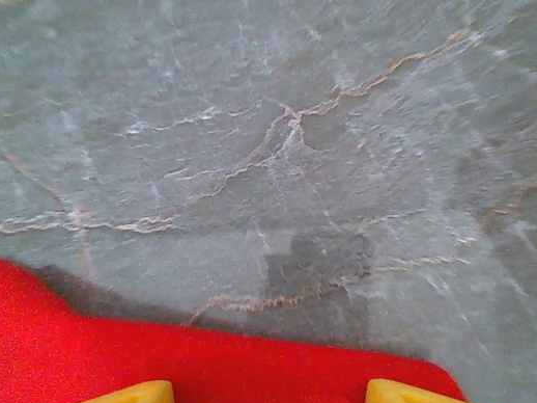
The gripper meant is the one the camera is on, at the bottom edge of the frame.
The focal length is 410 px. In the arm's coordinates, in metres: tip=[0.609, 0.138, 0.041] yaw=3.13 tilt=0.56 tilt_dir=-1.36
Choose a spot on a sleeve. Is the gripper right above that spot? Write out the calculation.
Sleeve: at (263, 400)
Going straight down, the gripper lands at: (271, 393)
Error right in the picture ~ -0.002 m
Error up in the picture ~ -0.001 m
Picture right, in the arm's axes = (cos(yaw), sin(yaw)) = (cos(3.13), sin(3.13)) = (-1.000, 0.012)
Picture up, in the arm's axes = (-sin(yaw), cos(yaw)) = (-0.012, -1.000)
Move = error right * picture right + error up * picture up = -0.002 * (-1.000, 0.012) + (-0.001) * (-0.012, -1.000) = (0.002, 0.001) m
Goal = tip + move = (0.609, 0.138) + (0.002, 0.001) = (0.611, 0.139) m
Length of the move = sqrt(0.002**2 + 0.001**2) = 0.002 m
Lined up (within 0.02 m)? 0.002 < 0.02, so yes
